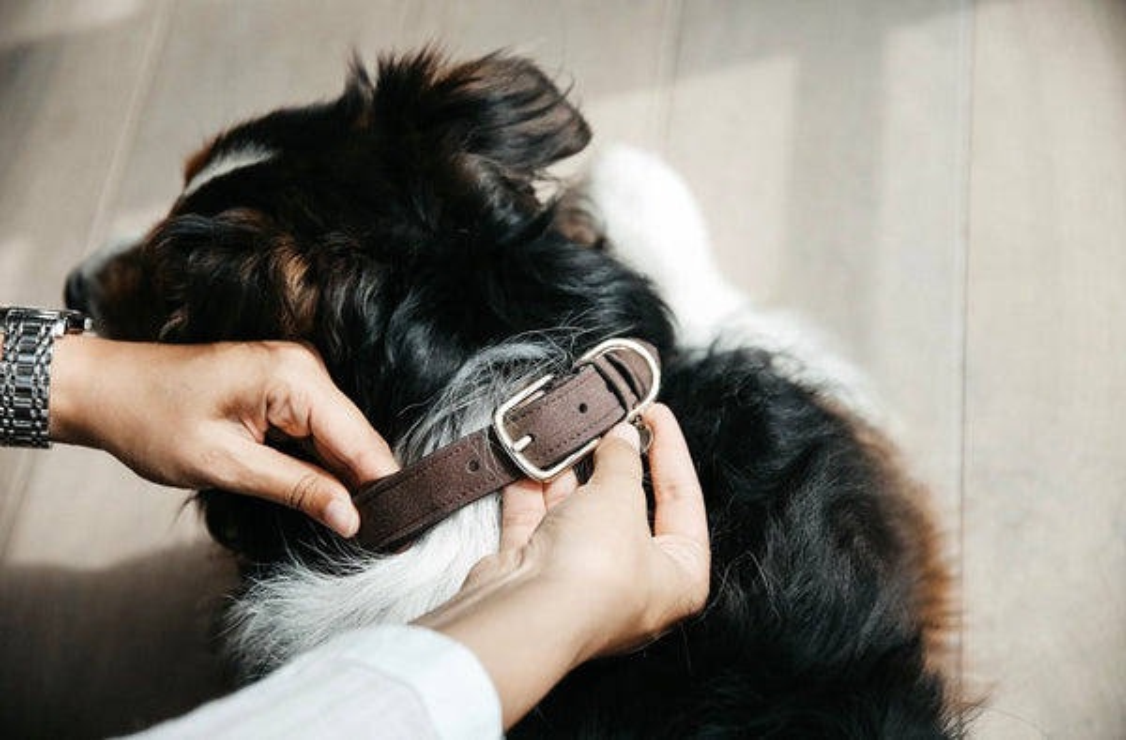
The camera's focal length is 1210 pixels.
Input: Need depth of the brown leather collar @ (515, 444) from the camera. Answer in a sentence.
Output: In this image, the depth of the brown leather collar @ (515, 444) is roughly 519 mm.
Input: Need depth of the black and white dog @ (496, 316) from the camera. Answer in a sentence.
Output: In this image, the depth of the black and white dog @ (496, 316) is roughly 567 mm.
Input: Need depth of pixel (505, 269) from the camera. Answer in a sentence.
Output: In this image, the depth of pixel (505, 269) is roughly 572 mm.
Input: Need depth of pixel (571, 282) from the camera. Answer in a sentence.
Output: In this image, the depth of pixel (571, 282) is roughly 578 mm.
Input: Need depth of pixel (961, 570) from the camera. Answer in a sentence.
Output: In this image, the depth of pixel (961, 570) is roughly 730 mm.
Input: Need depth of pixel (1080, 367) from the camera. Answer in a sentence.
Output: In this image, the depth of pixel (1080, 367) is roughly 766 mm.
